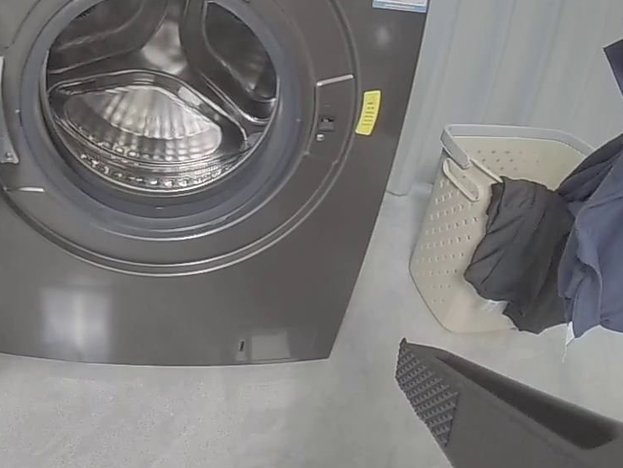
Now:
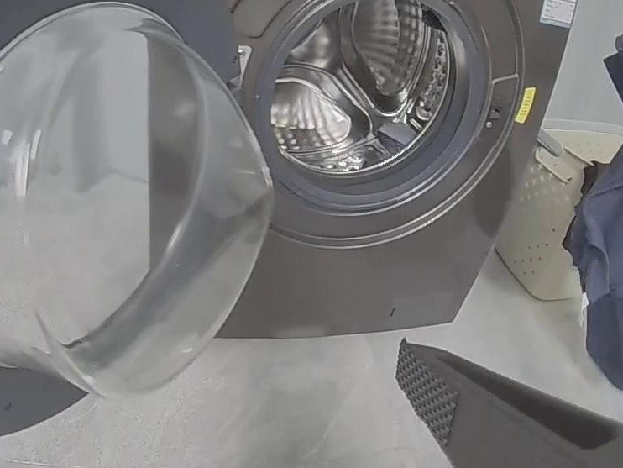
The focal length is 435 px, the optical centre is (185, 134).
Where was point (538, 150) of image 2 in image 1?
[446, 162]
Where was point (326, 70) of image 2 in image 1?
[182, 76]
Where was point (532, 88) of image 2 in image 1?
[375, 92]
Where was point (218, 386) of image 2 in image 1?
[44, 410]
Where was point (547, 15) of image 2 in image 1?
out of view
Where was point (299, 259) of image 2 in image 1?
[111, 284]
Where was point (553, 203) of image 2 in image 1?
[460, 224]
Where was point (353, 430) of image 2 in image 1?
out of view
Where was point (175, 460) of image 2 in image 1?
out of view
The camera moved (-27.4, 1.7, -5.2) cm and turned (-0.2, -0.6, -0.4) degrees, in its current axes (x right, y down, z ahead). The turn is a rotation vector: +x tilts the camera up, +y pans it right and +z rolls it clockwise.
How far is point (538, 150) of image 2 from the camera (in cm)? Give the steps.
Same point in image 1: (446, 162)
Lens distortion: too large to triangulate
Depth ≈ 79.9 cm
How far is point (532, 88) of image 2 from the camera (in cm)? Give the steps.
Same point in image 1: (375, 92)
Lens distortion: too large to triangulate
Depth ≈ 52.2 cm
